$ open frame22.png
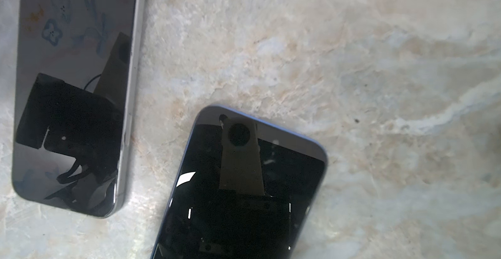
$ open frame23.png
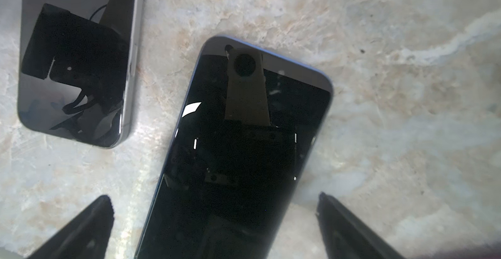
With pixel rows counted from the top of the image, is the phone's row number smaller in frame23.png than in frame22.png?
Yes.
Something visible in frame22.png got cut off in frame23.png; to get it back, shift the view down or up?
Up.
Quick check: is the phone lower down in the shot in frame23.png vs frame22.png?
No.
